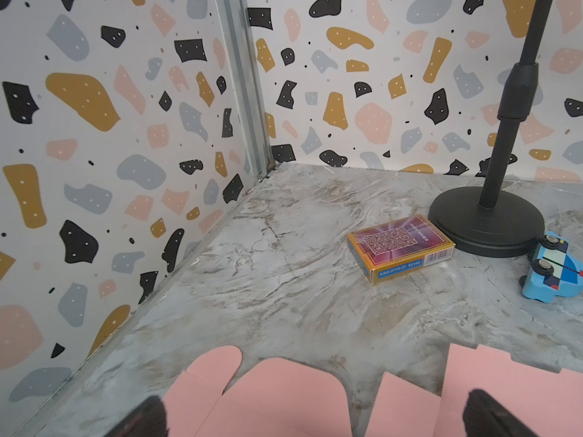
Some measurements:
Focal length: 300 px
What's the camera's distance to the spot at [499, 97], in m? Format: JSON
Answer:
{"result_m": 0.397}
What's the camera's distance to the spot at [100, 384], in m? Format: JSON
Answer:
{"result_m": 0.240}
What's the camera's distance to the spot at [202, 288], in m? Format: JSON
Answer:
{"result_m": 0.310}
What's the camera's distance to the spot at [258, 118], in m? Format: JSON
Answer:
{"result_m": 0.527}
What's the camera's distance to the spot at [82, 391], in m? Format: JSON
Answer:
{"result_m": 0.238}
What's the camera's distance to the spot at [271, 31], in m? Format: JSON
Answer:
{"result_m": 0.470}
